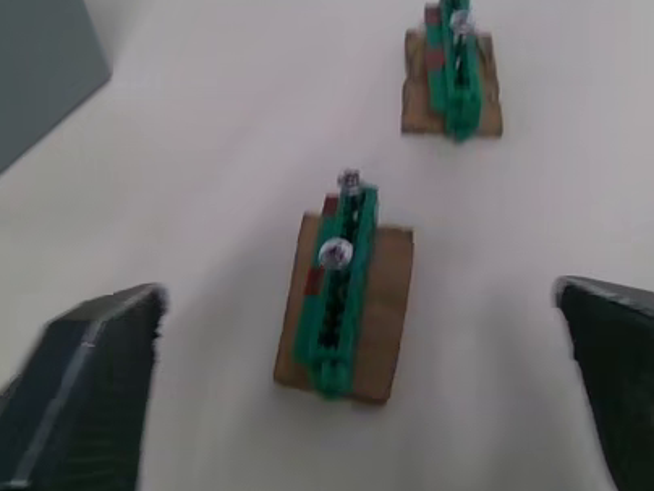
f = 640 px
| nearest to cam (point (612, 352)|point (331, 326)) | point (612, 352) |
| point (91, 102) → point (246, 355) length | 3.9 inches |
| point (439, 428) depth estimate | 5.1 inches |
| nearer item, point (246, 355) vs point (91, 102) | point (246, 355) |
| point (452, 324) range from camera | 5.6 inches |
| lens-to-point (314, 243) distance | 5.8 inches |
